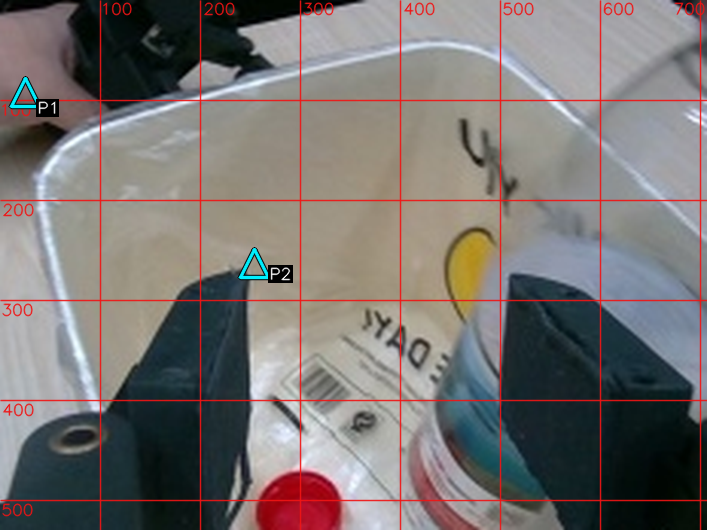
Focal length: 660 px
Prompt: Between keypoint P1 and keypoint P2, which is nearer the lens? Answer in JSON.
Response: {"estimate": "keypoint P2"}

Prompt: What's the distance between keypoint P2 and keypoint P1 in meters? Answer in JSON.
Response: {"estimate_m": 0.166}

